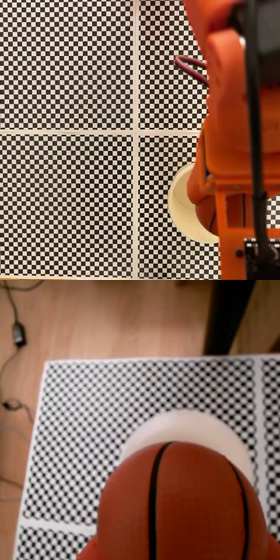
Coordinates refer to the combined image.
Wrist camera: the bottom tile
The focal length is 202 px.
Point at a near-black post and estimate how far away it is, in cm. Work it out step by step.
Location: (225, 315)
Endpoints: (209, 314), (242, 319)
Apparent size = √((242 − 209)² + (319 − 314)²) = 33 px
Real size ≈ 3.3 cm
Distance from the camera = focal length × real size ÷ apparent size = 202 × 3.3 ÷ 33 = 20.2 cm
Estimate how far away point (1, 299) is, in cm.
110.9
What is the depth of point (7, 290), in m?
1.12
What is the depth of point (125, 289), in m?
0.99
